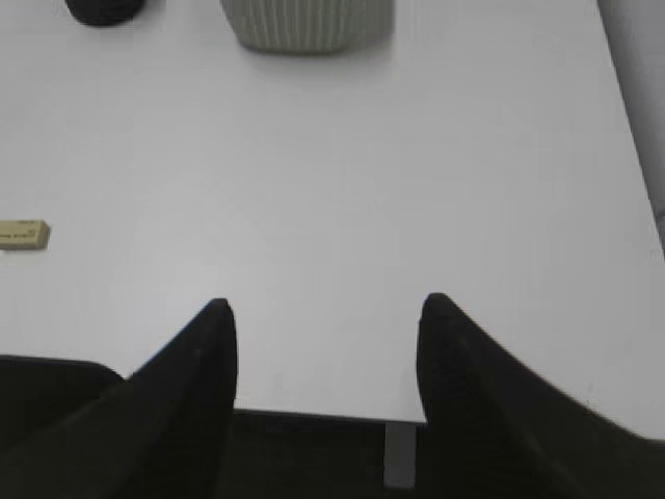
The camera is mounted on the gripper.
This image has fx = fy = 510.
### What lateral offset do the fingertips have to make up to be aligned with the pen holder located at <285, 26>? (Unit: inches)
Probably 1.3 inches left.

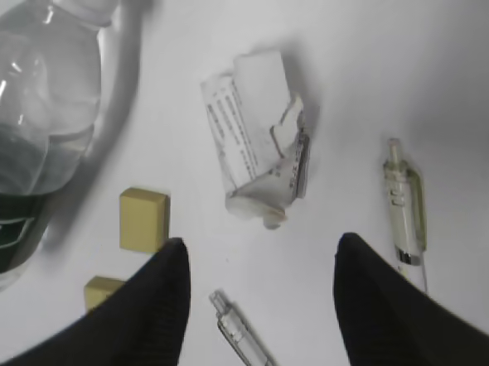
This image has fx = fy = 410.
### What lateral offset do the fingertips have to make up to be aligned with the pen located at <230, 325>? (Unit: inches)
Probably 0.7 inches left.

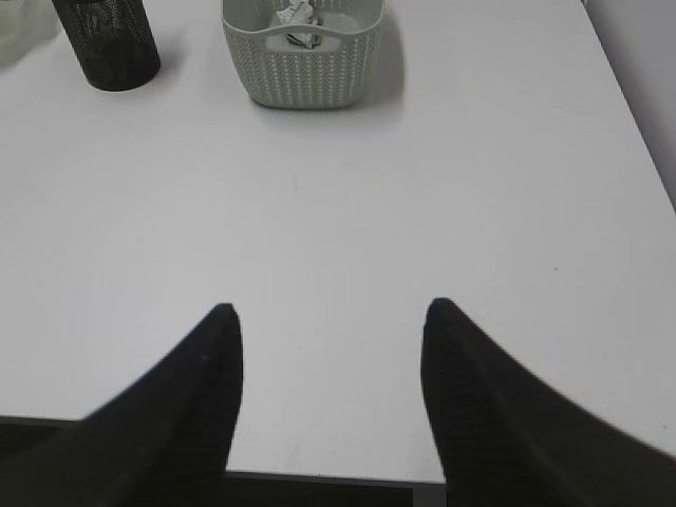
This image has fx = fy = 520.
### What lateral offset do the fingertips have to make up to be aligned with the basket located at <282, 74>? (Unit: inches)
Probably 1.6 inches left.

